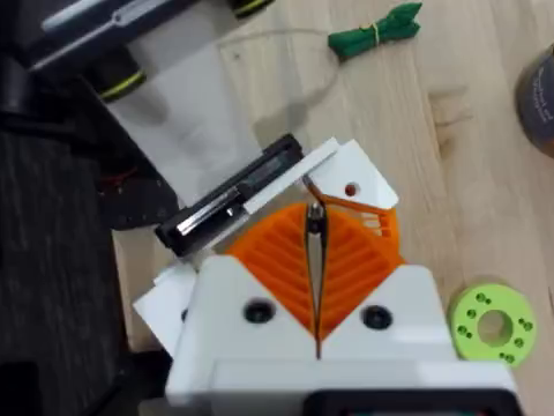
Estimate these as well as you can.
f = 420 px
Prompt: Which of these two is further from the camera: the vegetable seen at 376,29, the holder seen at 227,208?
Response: vegetable

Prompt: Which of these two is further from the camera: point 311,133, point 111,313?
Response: point 111,313

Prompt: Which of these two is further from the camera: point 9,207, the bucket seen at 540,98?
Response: point 9,207

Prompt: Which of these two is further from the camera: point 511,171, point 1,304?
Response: point 1,304

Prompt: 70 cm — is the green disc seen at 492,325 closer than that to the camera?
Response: yes

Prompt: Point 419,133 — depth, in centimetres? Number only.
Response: 45.3

